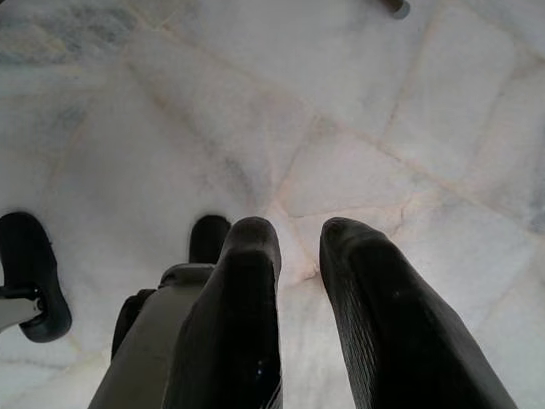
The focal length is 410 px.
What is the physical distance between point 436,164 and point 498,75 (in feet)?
0.587

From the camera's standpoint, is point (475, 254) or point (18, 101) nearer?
point (18, 101)

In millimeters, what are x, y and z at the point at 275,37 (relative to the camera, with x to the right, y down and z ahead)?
(5, -263, 636)

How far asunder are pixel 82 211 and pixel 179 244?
160 mm

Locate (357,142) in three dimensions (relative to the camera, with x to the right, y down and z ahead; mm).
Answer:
(136, -99, 654)

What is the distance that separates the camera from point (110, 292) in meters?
0.630

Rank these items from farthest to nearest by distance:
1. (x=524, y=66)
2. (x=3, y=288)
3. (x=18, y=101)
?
(x=524, y=66) → (x=18, y=101) → (x=3, y=288)

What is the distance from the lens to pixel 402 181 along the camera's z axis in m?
0.664

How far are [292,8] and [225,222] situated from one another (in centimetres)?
35.2

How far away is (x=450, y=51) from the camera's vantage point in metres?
0.665

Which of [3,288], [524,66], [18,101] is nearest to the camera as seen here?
[3,288]

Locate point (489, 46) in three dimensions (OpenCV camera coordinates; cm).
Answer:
(35.4, -25.8, 67.2)

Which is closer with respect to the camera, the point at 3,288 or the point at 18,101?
the point at 3,288

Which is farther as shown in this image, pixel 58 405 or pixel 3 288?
pixel 58 405

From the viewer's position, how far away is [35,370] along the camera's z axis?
0.623 meters

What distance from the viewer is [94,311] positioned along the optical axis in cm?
62.9

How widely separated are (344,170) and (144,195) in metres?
0.319

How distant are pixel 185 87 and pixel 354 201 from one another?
0.323m

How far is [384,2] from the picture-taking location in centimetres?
63.6

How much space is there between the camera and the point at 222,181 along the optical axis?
636 mm

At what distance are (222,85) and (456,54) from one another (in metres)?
0.383

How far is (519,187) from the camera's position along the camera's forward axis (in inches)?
27.07

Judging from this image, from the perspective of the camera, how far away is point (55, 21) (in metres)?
0.606
